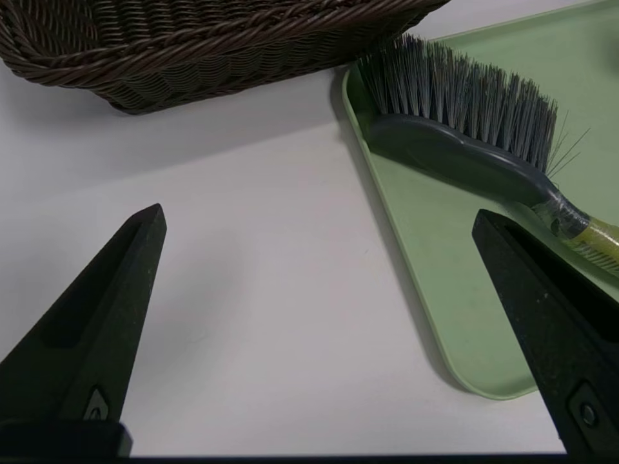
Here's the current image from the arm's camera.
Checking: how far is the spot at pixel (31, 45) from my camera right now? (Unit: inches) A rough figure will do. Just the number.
9
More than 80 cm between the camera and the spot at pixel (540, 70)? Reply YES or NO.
NO
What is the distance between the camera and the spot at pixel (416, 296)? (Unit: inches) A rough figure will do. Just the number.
11
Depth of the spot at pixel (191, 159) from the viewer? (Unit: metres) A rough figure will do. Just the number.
0.31
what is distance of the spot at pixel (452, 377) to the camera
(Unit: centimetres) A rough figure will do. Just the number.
28
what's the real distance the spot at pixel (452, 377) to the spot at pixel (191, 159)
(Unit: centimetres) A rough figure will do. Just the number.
24
